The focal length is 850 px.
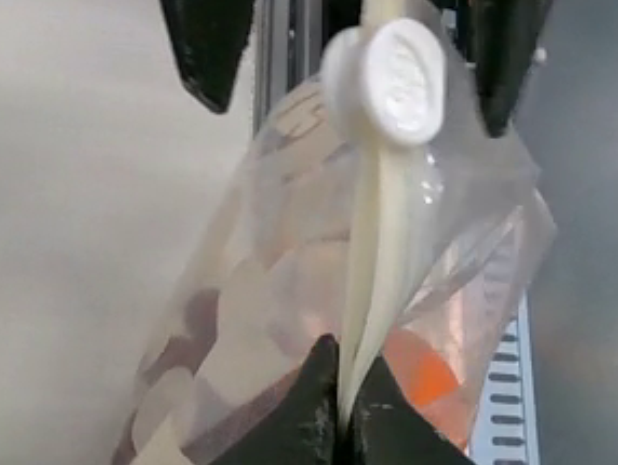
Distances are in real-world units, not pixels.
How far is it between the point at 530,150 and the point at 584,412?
0.157 metres

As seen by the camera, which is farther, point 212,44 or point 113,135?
point 113,135

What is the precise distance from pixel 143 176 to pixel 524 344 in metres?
0.218

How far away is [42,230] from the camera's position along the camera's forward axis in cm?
40.3

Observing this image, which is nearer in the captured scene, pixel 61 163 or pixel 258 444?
pixel 258 444

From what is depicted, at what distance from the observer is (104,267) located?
1.330 feet

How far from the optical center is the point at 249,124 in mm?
455

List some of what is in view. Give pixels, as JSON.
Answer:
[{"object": "white slider", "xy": [385, 83]}, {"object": "whitish zipper", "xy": [379, 241]}]

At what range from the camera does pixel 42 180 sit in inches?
16.24

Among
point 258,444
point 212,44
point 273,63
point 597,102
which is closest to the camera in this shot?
point 258,444

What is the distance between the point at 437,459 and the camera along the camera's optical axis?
0.301 feet

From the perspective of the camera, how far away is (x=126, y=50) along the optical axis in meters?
0.451

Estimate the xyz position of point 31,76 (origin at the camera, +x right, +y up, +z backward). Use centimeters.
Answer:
(-13.8, 7.8, -43.1)

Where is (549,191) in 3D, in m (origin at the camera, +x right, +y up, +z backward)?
(0.143, 0.024, -0.494)

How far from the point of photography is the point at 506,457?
1.387 feet

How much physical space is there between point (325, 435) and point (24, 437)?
0.989 feet

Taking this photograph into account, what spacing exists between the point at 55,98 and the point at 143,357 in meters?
0.141

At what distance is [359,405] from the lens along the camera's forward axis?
112mm
